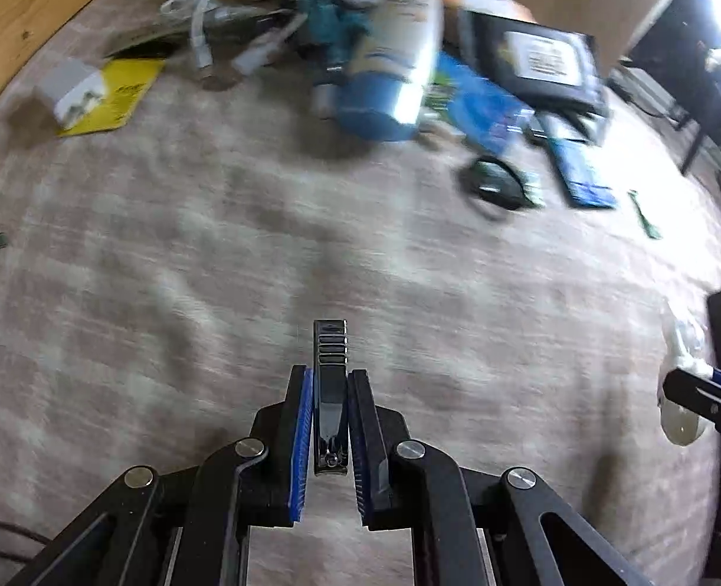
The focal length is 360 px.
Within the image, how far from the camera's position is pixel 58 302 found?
158 millimetres

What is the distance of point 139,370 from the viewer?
16.2cm

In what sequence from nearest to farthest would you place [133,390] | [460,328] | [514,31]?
1. [133,390]
2. [460,328]
3. [514,31]

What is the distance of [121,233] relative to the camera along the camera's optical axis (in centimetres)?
17.9

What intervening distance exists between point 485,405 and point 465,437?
0.91 inches

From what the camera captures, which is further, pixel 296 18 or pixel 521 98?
pixel 521 98

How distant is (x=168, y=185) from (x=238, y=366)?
120 mm

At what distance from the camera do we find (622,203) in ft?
1.02

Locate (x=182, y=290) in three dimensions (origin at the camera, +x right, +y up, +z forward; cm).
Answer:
(-9.6, 0.1, 18.0)

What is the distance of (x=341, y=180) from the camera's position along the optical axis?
0.734 ft

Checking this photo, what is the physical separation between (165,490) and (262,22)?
33.2 centimetres

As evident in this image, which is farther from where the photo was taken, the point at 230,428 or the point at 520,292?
the point at 520,292

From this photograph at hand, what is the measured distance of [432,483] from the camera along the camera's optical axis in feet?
0.22

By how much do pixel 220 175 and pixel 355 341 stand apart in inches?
5.13

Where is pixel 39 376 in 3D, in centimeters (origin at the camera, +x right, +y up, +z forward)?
(-18.1, -5.2, 14.2)

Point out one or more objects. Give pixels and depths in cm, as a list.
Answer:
- worktop (209,293): 18.3 cm
- nail clipper (330,399): 11.3 cm

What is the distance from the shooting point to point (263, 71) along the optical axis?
24.1cm

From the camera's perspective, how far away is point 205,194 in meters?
0.20
